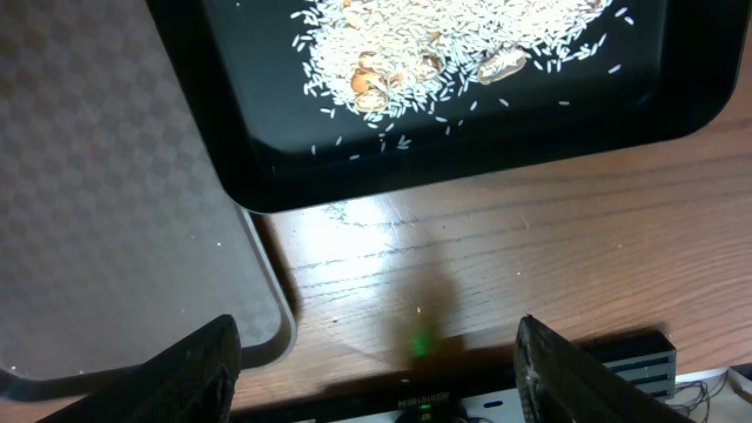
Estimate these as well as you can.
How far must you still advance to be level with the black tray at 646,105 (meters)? Estimated 0.162 m.
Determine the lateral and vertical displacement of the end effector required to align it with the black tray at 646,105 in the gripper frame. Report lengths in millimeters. Move 164 mm to the right and 34 mm up.
